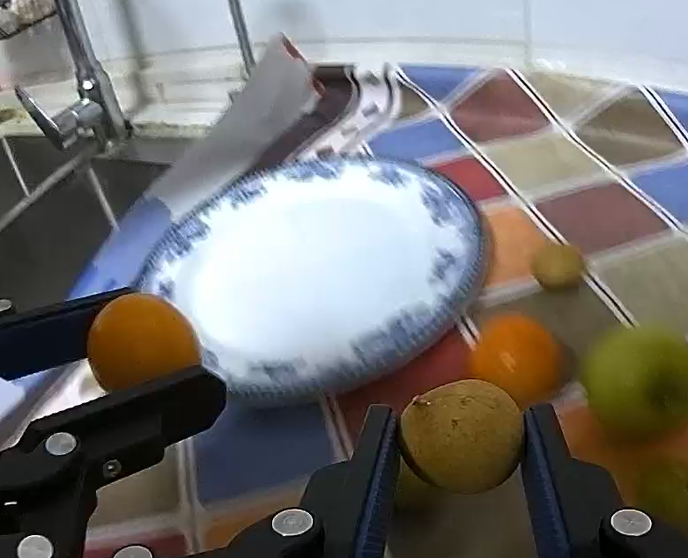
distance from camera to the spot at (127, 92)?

It's 68.6 cm away.

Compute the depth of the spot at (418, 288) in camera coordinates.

Close to 28.7 cm.

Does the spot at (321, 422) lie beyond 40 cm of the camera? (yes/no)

No

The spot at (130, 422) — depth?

The spot at (130, 422) sits about 12.3 cm away.

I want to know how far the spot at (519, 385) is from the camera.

Its depth is about 20.9 cm.

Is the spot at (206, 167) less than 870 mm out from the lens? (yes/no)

Yes

